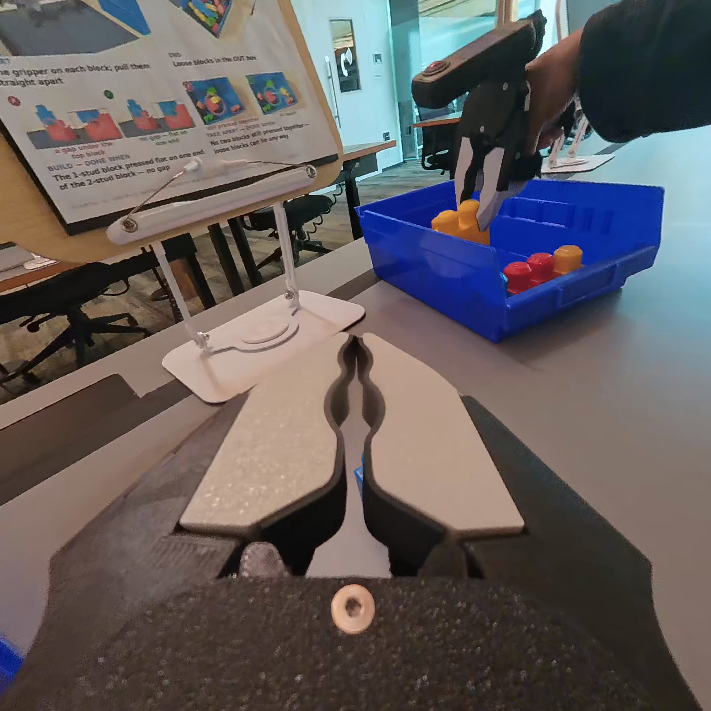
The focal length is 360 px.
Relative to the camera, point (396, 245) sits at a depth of 45.0 cm.
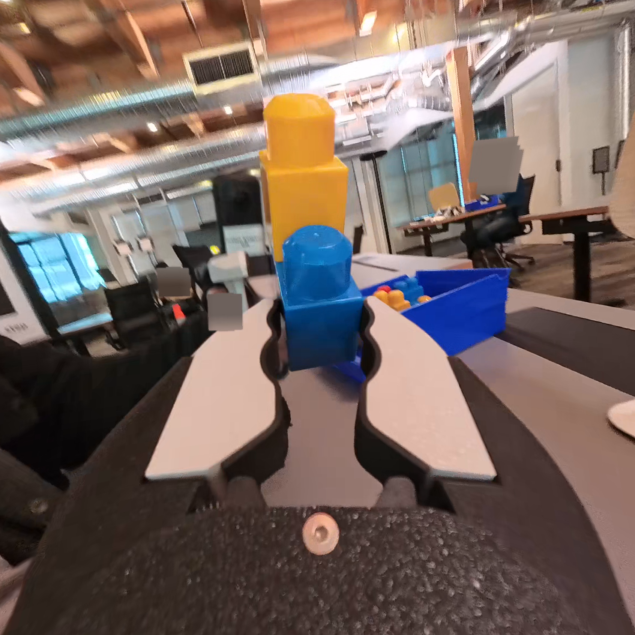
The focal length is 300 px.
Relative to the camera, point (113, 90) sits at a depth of 306.2 cm.
